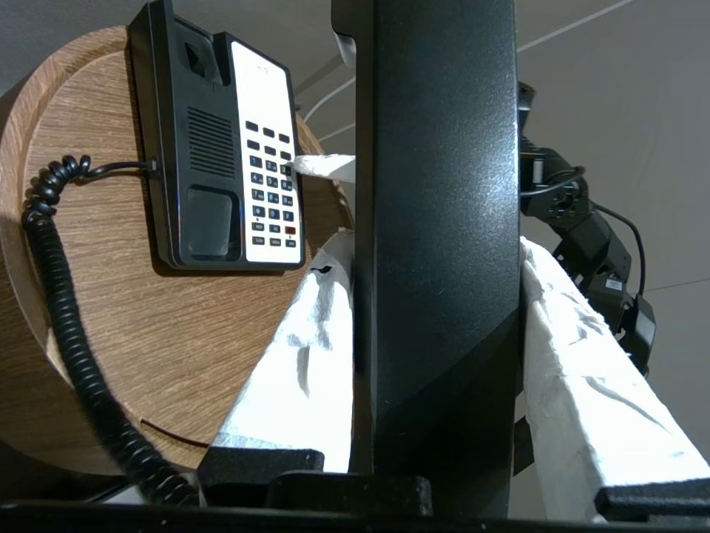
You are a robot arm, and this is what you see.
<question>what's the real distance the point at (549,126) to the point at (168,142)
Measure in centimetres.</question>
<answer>76.2 cm</answer>
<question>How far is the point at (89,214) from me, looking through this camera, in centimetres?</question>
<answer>35.4 cm</answer>
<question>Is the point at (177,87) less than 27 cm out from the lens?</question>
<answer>nope</answer>
